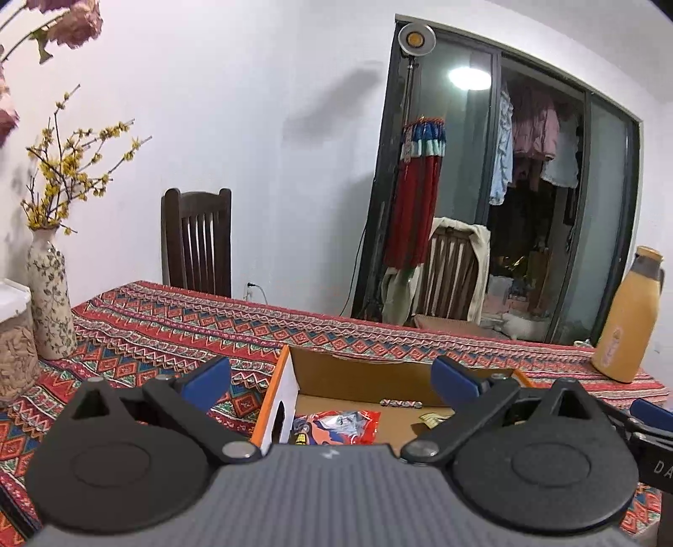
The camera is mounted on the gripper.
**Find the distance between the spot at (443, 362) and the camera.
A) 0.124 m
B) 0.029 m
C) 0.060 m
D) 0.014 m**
A) 0.124 m

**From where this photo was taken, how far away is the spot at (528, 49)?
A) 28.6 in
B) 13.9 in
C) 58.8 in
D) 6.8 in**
C) 58.8 in

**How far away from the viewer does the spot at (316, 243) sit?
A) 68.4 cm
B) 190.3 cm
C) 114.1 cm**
B) 190.3 cm

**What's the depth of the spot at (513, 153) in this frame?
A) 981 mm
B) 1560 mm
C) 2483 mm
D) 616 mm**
C) 2483 mm

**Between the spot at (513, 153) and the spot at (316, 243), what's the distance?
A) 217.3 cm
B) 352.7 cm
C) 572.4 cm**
A) 217.3 cm

